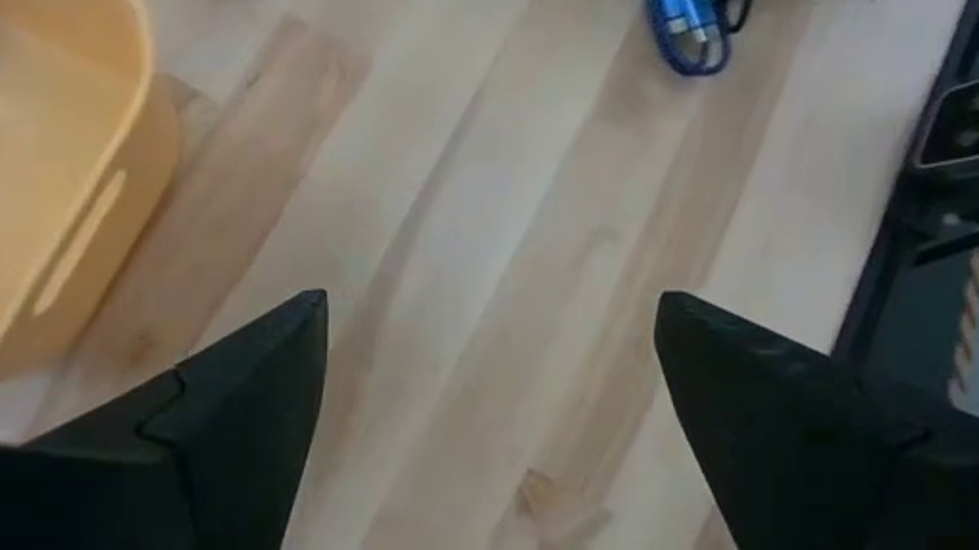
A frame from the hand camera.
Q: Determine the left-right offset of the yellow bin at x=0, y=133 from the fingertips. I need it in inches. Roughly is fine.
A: Looks like 7 in left.
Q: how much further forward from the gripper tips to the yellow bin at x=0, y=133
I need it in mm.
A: The yellow bin at x=0, y=133 is 143 mm ahead.
